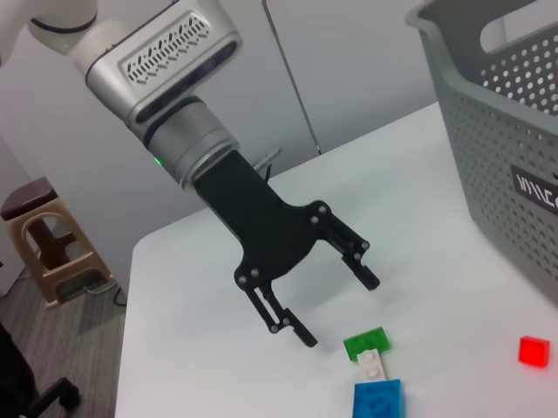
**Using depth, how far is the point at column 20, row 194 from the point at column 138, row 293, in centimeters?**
166.3 centimeters or so.

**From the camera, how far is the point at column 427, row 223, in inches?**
It's about 20.0 inches away.

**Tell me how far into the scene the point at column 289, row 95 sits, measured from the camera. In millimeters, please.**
It's about 756 millimeters away.

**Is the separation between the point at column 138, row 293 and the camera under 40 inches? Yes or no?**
yes

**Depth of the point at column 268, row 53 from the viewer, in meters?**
Its depth is about 0.724 meters.

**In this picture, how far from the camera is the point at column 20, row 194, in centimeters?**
I'd say 203.7 centimeters.

